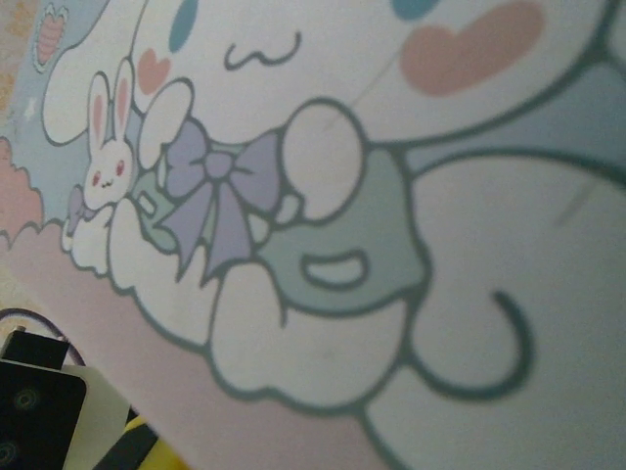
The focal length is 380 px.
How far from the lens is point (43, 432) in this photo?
0.139 meters

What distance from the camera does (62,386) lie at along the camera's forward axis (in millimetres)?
149

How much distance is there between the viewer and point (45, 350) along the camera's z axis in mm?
160

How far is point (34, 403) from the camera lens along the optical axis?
14.3 centimetres

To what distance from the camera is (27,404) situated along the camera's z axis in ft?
0.469

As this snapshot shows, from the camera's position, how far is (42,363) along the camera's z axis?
0.156 meters
